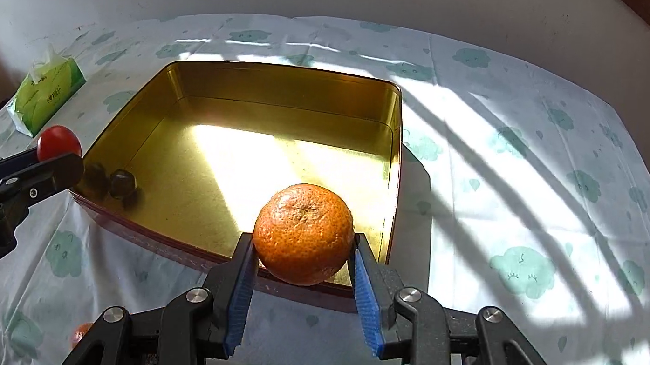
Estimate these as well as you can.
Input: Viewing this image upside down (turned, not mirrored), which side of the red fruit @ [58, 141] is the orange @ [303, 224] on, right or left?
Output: Left
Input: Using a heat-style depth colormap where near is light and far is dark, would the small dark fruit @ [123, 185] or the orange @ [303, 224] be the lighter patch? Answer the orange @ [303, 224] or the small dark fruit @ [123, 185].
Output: The orange
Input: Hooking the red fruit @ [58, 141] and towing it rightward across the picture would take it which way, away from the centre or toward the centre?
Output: Toward the centre
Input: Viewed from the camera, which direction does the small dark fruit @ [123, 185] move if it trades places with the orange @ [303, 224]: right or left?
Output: Right
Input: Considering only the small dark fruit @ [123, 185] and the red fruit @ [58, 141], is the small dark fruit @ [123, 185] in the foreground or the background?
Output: The background
